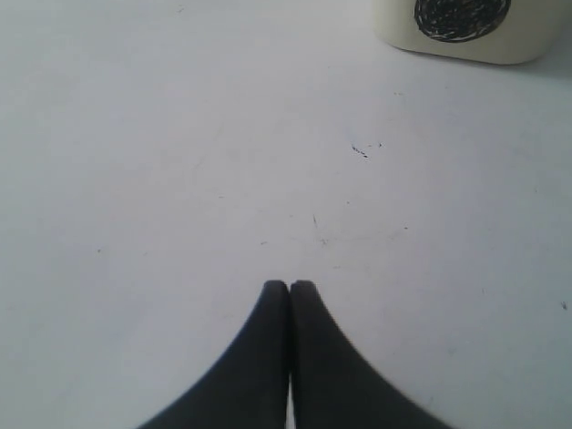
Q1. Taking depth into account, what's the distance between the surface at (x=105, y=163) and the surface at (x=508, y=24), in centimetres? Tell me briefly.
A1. Best guess: 31.5 centimeters.

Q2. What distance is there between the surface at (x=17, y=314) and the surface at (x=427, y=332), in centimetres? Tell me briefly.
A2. Around 20.5 centimeters, point to point.

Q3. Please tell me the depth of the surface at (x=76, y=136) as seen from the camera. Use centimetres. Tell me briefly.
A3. Roughly 31.7 centimeters.

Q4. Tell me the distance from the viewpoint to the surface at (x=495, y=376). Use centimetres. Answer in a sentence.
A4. The depth is 21.4 centimeters.

